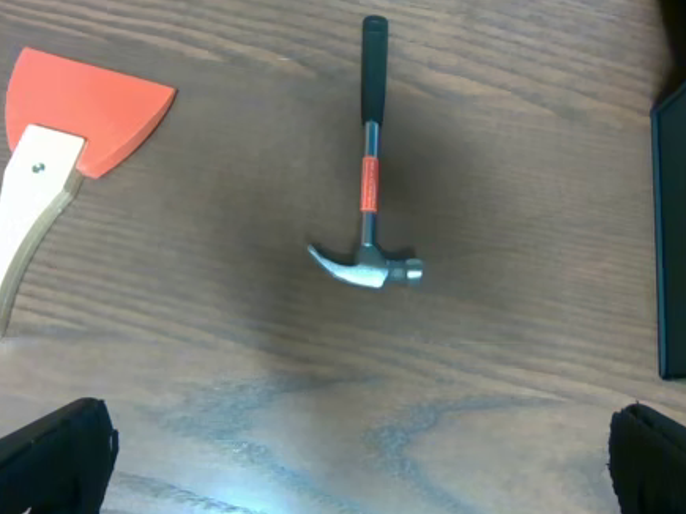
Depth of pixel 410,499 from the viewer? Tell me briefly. 26.9 cm.
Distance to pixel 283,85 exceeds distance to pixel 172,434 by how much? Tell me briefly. 5.6 cm behind.
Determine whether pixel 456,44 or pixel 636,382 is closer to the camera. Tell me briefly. Pixel 636,382, it seems.
